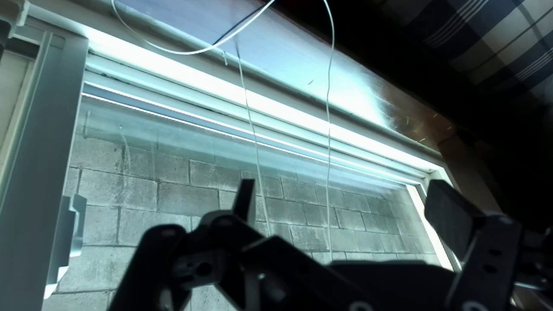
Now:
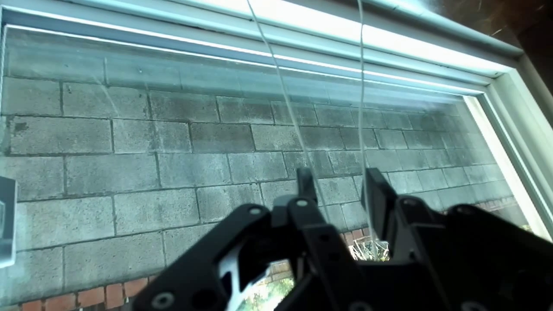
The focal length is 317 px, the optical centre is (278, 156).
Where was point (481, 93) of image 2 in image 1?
[419, 183]
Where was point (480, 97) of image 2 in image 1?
[417, 187]
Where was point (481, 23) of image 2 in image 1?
[410, 132]
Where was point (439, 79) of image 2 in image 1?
[386, 169]
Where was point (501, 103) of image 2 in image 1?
hidden
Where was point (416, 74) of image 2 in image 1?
[368, 163]
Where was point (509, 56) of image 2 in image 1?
[438, 157]
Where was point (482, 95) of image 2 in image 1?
[419, 185]
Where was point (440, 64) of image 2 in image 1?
[386, 157]
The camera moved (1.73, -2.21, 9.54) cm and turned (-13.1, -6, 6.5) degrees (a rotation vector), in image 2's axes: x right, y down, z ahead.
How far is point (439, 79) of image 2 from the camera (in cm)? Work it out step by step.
In image 1: (386, 169)
Lens distortion: small
With the camera's turn undone = (386, 169) rotated by (13.1, 6, -6.5) degrees = (424, 80)
Shift in x = 424 - 439 = -15 px
Pixels from centre = 424 - 278 = 146 px
Depth = (focal length * move right - pixels from centre * move ahead) / shift = (317 * 1.73 - 146 * 9.54) / (-15) = (548.41 - 1392.84) / (-15) = -844.43 / (-15) = 56.3 cm
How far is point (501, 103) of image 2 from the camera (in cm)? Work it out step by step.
In image 1: hidden, so can't triangulate
Estimated depth: about 61.2 cm
